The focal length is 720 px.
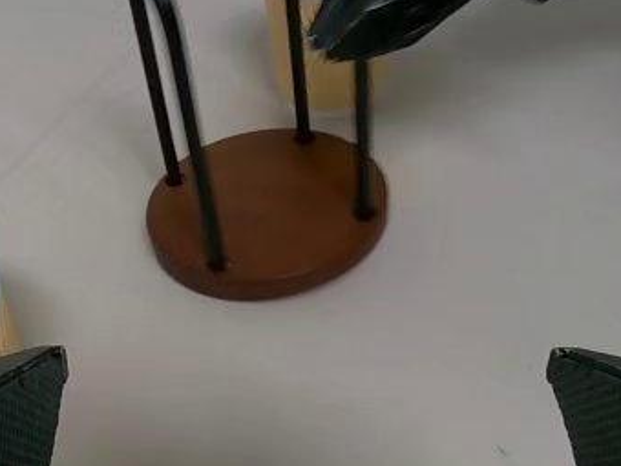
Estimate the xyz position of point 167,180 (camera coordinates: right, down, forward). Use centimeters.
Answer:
(-6.4, -2.3, 32.1)

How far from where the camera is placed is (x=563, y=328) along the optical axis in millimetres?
270

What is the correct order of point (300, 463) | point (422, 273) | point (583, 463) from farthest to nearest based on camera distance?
1. point (422, 273)
2. point (300, 463)
3. point (583, 463)

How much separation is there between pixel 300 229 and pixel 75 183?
118mm

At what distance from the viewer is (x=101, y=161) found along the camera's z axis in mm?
351

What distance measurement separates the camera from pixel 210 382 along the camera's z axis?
259mm

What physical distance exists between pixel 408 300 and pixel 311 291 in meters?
0.038

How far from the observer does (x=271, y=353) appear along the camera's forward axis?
268 millimetres

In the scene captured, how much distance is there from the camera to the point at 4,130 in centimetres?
37.2

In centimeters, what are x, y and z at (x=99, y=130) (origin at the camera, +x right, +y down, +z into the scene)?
(-10.8, -5.3, 36.9)

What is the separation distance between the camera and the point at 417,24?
250 mm

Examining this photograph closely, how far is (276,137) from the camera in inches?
13.50

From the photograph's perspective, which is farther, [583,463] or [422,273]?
[422,273]

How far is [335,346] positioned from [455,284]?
0.055 metres

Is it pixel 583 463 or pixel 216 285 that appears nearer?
pixel 583 463

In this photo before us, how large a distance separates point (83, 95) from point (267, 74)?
0.101 meters

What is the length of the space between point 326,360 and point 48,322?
114 mm

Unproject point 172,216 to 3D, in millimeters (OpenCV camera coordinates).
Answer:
(-59, -7, 306)

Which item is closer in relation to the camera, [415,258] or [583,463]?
[583,463]

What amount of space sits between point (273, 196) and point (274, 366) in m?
0.081

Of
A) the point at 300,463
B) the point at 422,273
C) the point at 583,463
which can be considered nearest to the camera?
the point at 583,463

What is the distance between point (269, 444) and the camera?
0.238m

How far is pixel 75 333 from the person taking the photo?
0.278 metres
